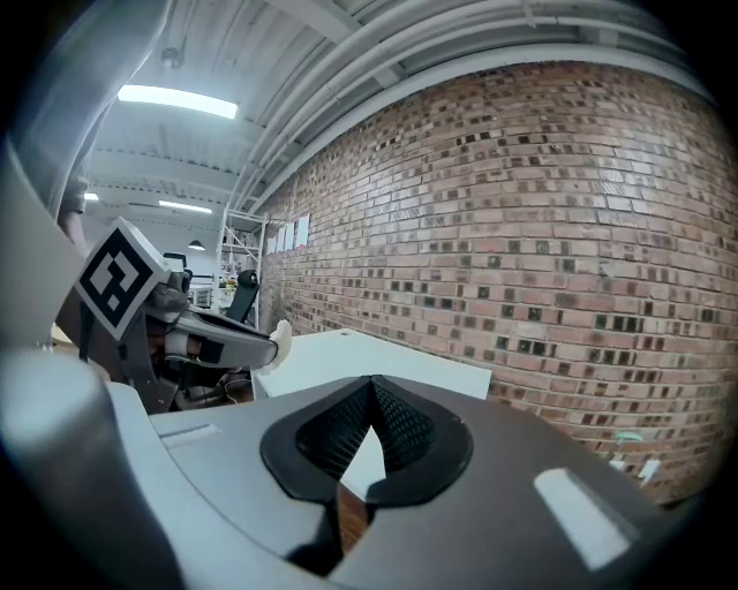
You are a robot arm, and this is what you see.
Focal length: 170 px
How far into the scene is the table @ column 386, row 362, counting from the camera? -> Roughly 0.620 meters
Could you estimate how far point column 300, row 190 is from the camera? -> Roughly 1.649 meters
Which is further into the scene, point column 308, row 235 or point column 468, row 188? -> Point column 308, row 235
What depth does the camera see point column 374, row 258 at? -> Roughly 0.953 meters
I want to know how far point column 446, row 279 is from the camera. -> Roughly 0.693 meters
What depth would a depth sensor at the camera report for point column 379, row 289? -> Roughly 0.921 meters
At what distance from the camera does point column 405, row 408 appear? -> Roughly 0.073 meters
How much distance lies between the table @ column 386, row 362 and point column 374, row 258, point to point? -> Roughly 0.560 meters
